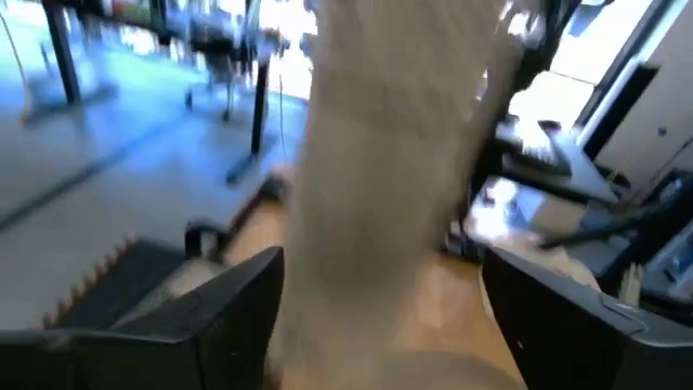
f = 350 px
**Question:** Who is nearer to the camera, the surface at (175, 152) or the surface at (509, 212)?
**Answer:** The surface at (175, 152).

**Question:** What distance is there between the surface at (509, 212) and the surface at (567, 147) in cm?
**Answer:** About 157 centimetres.

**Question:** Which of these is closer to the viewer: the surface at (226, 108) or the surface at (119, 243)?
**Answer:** The surface at (119, 243).

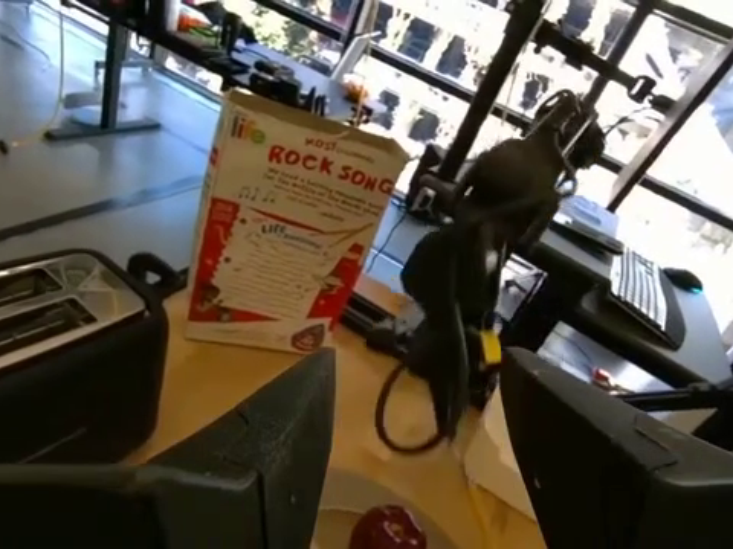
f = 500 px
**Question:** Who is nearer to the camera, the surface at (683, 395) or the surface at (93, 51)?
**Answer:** The surface at (683, 395).

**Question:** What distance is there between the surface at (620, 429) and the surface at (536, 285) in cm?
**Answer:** About 107 centimetres.

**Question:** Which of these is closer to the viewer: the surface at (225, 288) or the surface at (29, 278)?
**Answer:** The surface at (29, 278).

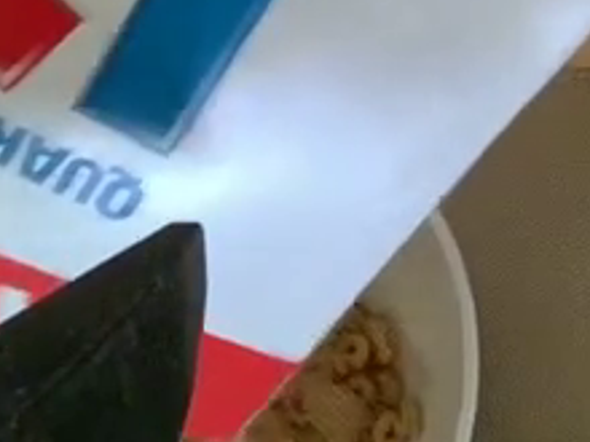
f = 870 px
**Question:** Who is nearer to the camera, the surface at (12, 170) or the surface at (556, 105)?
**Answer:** The surface at (12, 170).

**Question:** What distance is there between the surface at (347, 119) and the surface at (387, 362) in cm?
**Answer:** About 12 centimetres.

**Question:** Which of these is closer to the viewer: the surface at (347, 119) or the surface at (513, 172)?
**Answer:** The surface at (347, 119).

